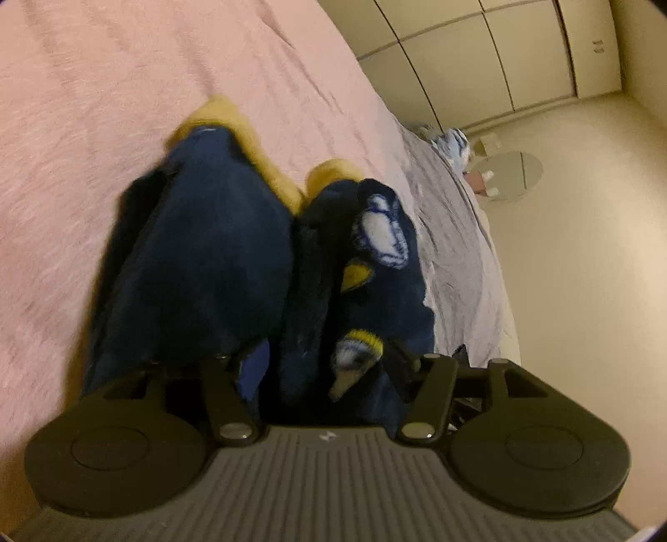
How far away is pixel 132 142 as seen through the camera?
0.511 ft

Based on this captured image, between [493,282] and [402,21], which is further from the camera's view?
[402,21]

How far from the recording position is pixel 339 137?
1.614ft

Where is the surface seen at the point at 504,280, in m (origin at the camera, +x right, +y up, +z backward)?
(0.892, -0.044, -1.404)

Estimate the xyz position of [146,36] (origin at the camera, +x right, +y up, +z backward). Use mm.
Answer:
(-149, 196, -175)

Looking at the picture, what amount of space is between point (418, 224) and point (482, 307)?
0.373 m

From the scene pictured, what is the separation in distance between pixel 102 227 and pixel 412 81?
2.059 meters

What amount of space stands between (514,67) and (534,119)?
42.2 cm

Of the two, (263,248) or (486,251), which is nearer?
(263,248)

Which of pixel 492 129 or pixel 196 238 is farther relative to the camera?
pixel 492 129

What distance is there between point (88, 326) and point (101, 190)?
0.071 metres

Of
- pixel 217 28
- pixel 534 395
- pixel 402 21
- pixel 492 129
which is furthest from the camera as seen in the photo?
pixel 492 129

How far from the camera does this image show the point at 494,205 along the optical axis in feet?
5.337

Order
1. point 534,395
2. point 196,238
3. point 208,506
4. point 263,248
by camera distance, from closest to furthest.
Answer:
point 208,506 < point 534,395 < point 196,238 < point 263,248

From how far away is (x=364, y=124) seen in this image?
0.668 meters

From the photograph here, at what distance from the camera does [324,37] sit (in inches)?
23.99

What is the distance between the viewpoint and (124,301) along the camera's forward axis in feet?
0.365

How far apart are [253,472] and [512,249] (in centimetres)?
172.8

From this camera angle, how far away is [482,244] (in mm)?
1054

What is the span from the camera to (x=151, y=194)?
0.522ft

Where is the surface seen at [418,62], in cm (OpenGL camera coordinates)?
(56.6, 128.5, -157.2)

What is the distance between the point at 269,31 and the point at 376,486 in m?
0.521

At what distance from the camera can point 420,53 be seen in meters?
1.517
